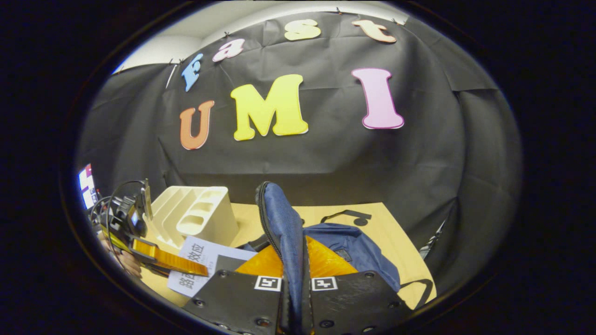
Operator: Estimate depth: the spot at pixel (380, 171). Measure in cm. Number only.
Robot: 54
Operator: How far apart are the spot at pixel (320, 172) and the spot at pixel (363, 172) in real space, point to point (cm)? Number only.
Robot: 17
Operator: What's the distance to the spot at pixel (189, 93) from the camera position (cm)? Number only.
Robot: 59
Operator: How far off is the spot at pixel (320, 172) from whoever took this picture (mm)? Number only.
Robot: 602
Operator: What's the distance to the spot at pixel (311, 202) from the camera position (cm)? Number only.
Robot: 67
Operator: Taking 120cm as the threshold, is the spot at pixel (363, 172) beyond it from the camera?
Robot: No.
